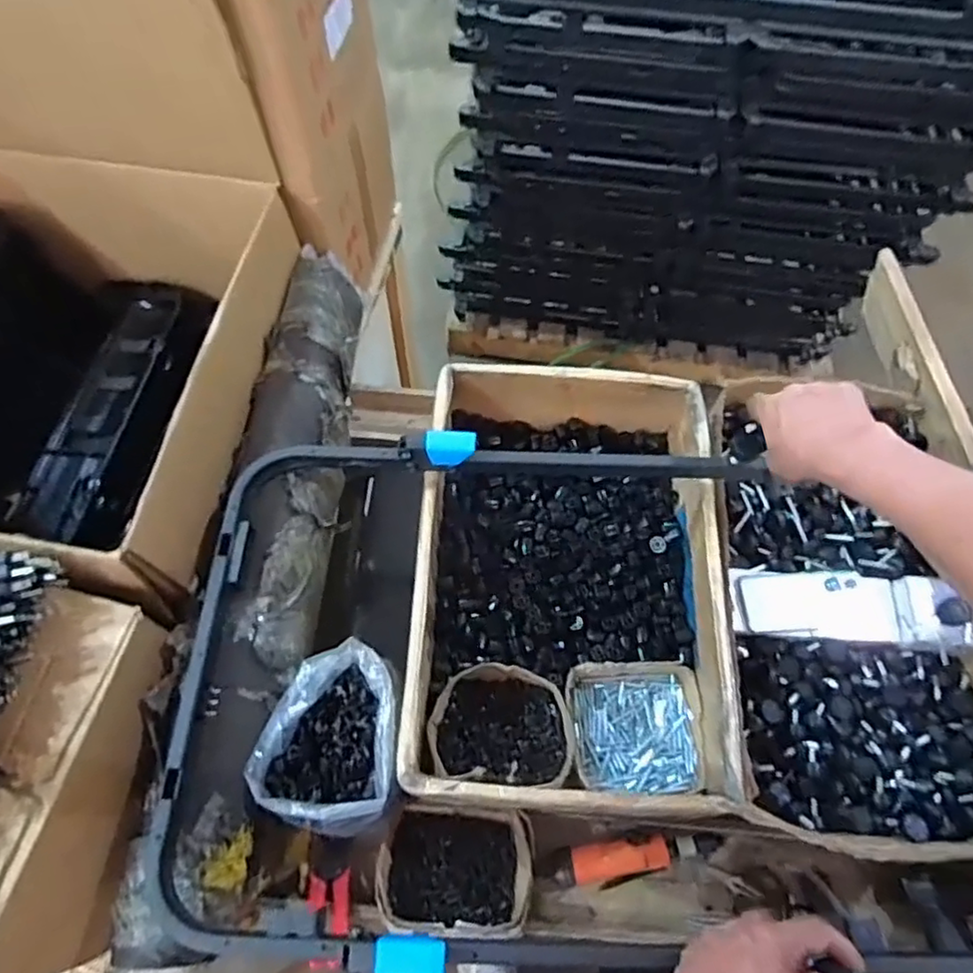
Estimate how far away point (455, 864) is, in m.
0.69
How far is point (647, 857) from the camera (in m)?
0.76
